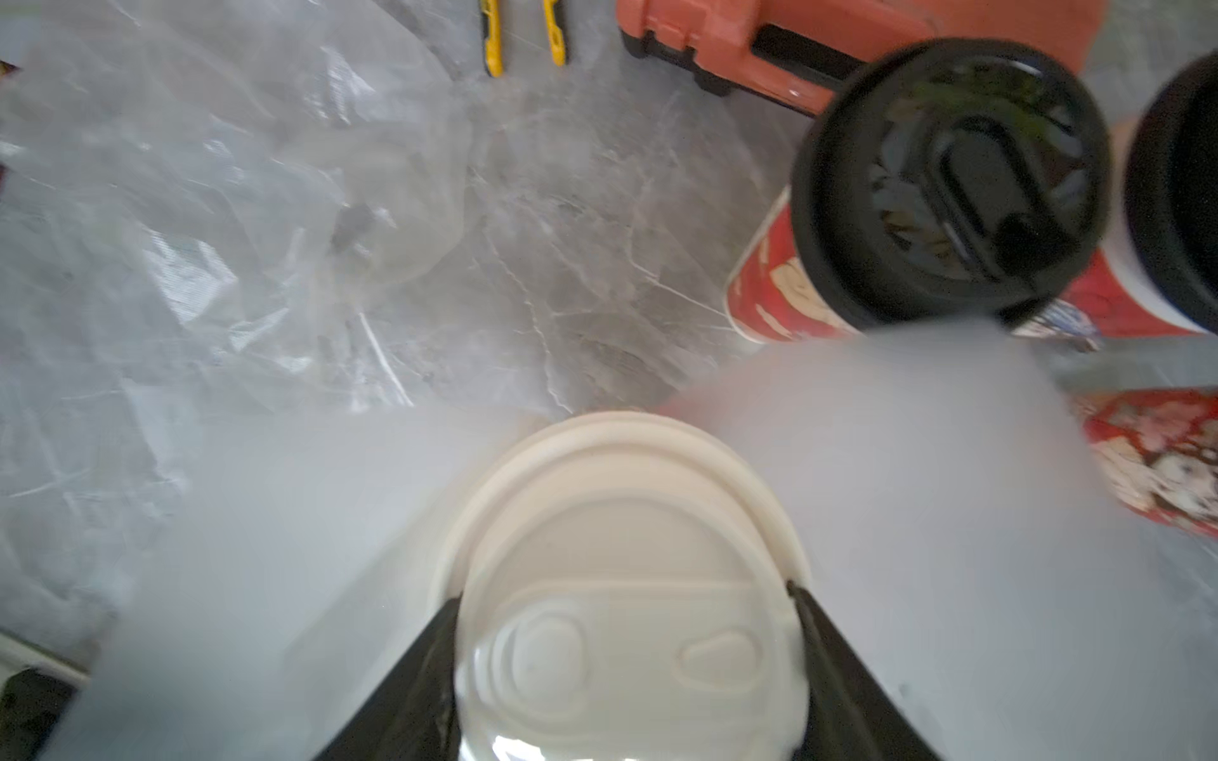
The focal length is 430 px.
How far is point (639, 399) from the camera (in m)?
0.304
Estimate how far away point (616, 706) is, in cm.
8.2
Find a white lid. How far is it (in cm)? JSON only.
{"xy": [632, 643], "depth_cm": 8.2}
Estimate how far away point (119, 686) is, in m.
0.310
